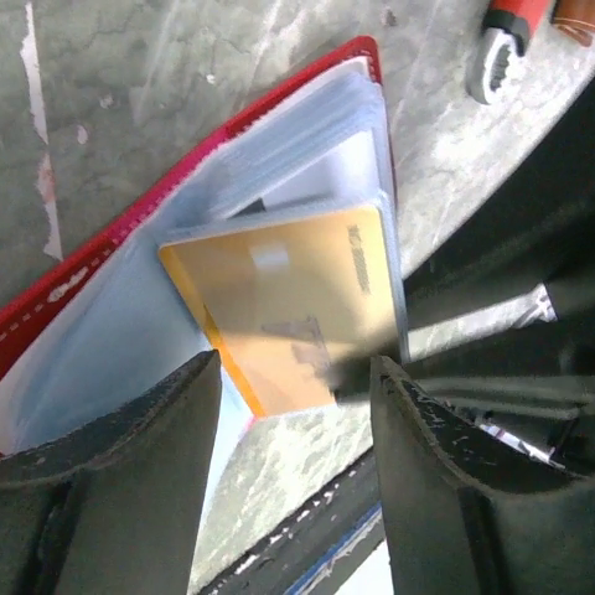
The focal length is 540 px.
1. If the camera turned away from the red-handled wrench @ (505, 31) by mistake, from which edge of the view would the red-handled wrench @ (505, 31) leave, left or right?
right
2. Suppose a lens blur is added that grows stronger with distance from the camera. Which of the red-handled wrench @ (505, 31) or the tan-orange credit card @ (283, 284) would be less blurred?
the tan-orange credit card
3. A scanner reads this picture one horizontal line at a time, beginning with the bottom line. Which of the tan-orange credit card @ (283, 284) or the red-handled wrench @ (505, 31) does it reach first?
the tan-orange credit card
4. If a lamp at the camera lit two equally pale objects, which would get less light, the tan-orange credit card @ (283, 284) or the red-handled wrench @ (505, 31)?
the red-handled wrench
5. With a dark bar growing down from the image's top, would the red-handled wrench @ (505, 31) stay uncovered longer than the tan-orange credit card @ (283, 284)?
no
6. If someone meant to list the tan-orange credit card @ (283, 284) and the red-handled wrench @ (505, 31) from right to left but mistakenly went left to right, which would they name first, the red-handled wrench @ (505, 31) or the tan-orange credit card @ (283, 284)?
the tan-orange credit card
